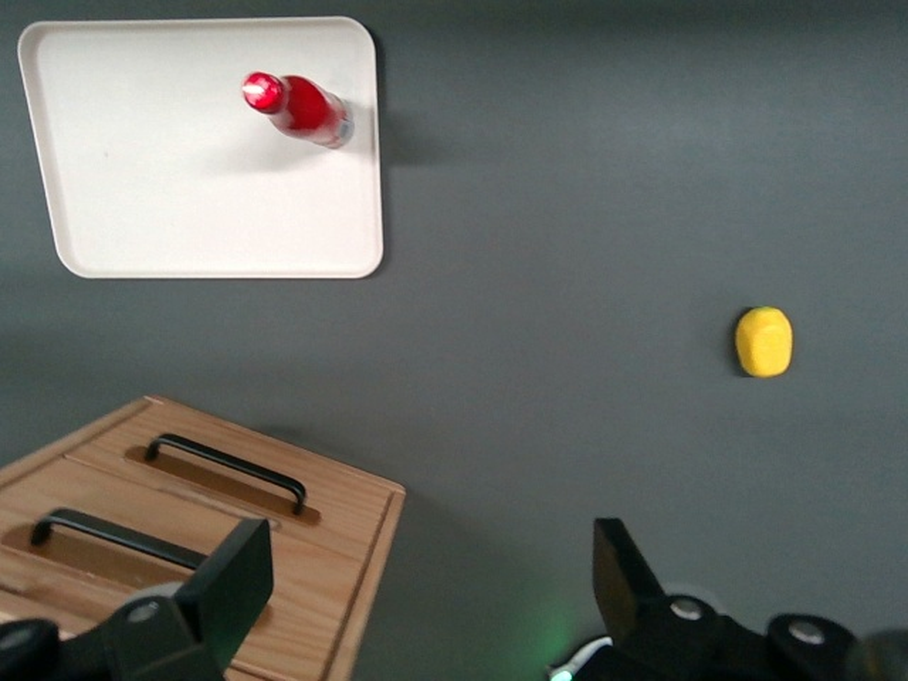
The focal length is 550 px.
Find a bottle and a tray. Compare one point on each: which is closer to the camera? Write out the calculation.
Bottle: at (301, 109), depth ≈ 44.5 cm
Tray: at (172, 180), depth ≈ 59.9 cm
Comparison: 44.5 < 59.9
Answer: bottle
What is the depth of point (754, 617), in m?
0.713
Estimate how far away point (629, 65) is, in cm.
55.2
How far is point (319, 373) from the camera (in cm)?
64.9
